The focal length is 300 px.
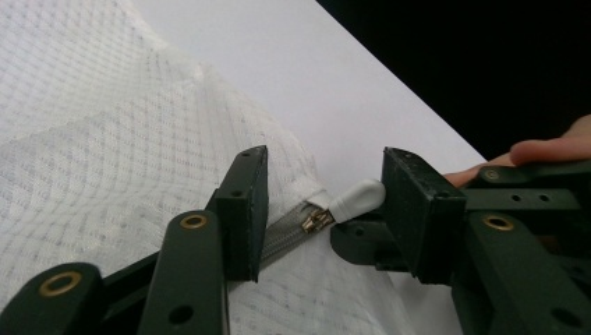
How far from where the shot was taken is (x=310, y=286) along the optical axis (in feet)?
0.529

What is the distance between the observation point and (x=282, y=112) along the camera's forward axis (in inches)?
9.19

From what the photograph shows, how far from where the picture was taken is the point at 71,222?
0.126 metres

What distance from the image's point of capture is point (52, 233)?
114mm

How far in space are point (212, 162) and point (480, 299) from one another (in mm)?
145

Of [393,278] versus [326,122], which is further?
[326,122]

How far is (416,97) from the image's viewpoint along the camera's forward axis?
1.137 feet

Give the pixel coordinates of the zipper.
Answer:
[292,236]

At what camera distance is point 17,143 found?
0.455ft

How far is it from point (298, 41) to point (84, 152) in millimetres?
222

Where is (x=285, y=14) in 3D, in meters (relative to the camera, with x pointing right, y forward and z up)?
(-0.011, 0.317, 0.161)

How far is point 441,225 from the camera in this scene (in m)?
0.074

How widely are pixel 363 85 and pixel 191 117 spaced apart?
18.8 cm

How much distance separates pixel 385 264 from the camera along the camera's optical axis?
0.120m

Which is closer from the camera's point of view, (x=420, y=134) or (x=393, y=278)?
(x=393, y=278)

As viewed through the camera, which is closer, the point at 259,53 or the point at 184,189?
the point at 184,189

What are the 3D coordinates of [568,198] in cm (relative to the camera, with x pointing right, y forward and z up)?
(10.4, 11.4, -1.2)

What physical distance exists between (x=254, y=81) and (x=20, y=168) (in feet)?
0.505
